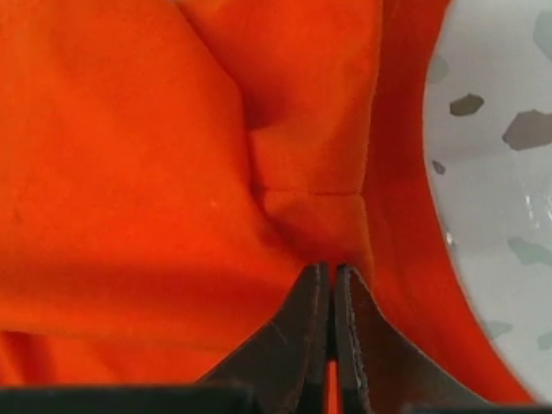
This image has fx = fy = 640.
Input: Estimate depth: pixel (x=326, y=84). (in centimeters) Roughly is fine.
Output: 17
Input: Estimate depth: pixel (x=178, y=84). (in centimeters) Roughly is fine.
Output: 19
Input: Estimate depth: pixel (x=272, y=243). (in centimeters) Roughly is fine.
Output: 18
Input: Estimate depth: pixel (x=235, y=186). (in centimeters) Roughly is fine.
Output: 18
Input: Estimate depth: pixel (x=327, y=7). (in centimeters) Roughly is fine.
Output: 17
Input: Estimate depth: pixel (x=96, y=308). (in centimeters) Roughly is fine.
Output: 21
